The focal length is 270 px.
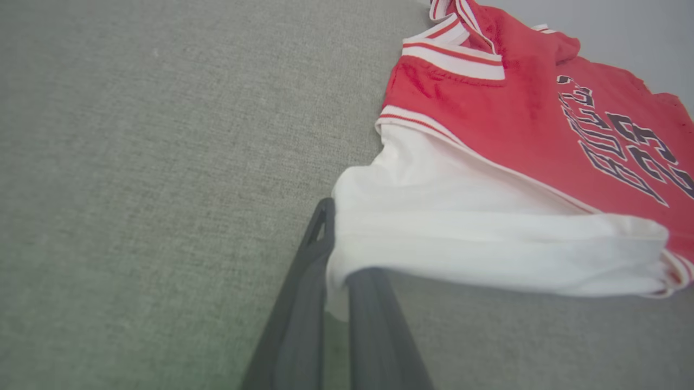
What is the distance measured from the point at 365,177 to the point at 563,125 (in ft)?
0.595

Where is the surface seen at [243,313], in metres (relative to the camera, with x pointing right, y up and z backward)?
(-0.037, -0.046, -0.095)

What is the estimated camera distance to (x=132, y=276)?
0.300ft

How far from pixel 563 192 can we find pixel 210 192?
0.197 meters

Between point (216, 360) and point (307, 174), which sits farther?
point (307, 174)

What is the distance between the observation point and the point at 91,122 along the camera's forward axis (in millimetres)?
117

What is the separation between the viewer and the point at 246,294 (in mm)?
97

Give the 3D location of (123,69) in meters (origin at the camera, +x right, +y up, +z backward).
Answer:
(-0.119, 0.063, -0.137)

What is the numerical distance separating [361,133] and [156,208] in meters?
0.103

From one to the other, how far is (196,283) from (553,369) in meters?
0.157

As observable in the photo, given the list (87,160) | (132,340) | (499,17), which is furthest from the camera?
(499,17)

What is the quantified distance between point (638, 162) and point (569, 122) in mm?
65

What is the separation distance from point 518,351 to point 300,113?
6.15 inches

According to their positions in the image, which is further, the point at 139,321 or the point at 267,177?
the point at 267,177

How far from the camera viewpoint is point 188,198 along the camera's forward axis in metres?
0.109

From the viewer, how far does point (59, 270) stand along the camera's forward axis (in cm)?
8.7

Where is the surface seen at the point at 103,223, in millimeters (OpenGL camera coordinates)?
(-92, -14, -97)

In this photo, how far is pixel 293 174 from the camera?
0.412 feet

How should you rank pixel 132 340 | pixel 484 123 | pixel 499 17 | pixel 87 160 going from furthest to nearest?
pixel 499 17 > pixel 484 123 > pixel 87 160 > pixel 132 340

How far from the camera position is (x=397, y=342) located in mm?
55

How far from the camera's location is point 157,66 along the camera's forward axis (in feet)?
0.466

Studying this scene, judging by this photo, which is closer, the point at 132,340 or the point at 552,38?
the point at 132,340

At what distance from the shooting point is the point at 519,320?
0.120 meters
